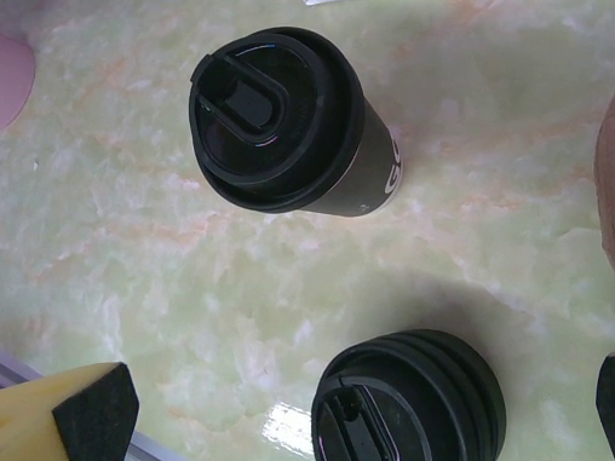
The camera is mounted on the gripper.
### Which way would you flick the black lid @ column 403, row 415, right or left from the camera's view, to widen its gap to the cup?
right

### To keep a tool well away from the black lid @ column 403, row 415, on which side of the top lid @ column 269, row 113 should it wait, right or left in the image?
left

